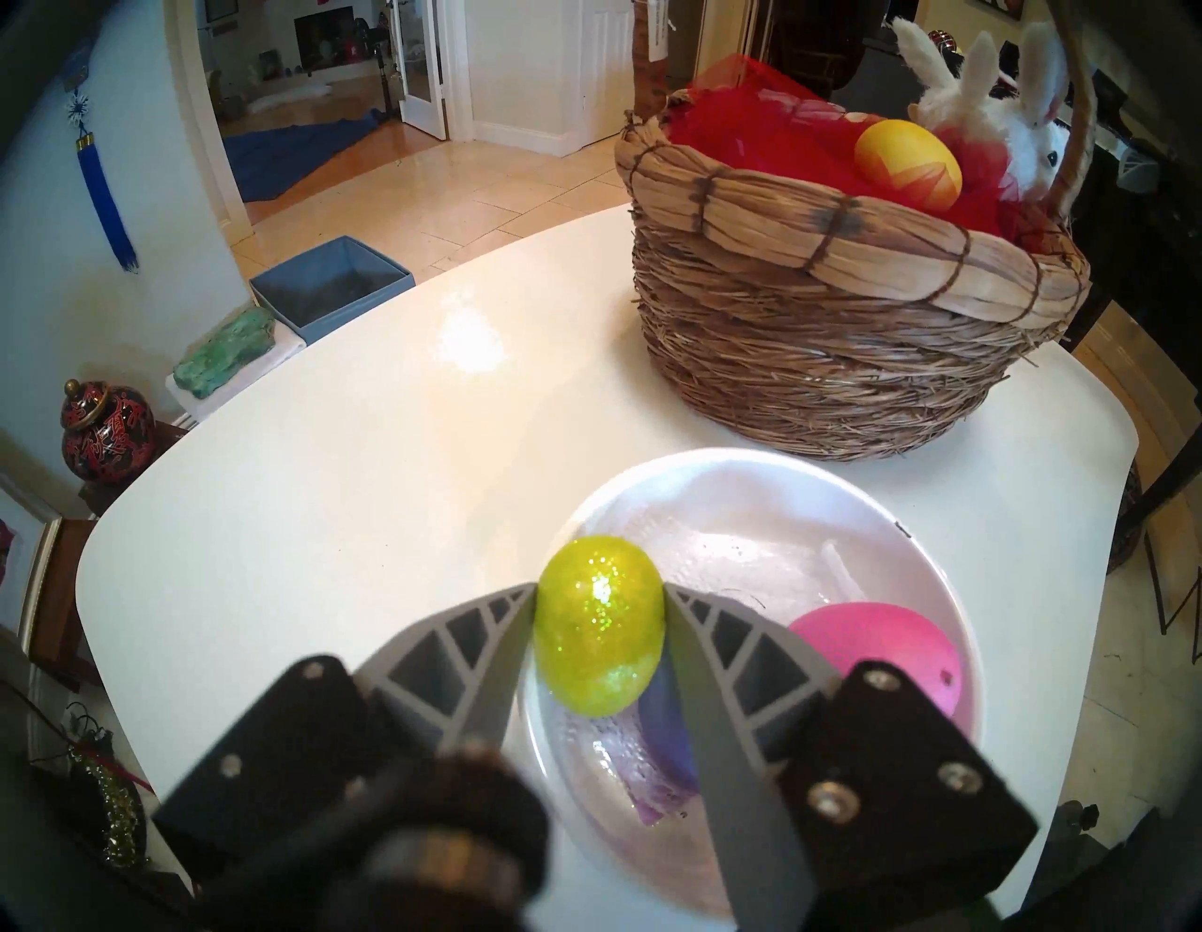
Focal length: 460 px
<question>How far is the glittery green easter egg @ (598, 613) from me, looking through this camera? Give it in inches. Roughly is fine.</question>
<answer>4 inches.</answer>
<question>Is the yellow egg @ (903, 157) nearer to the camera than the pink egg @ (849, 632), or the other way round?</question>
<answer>The pink egg.</answer>
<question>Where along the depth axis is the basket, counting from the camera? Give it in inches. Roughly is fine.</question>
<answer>6 inches.</answer>
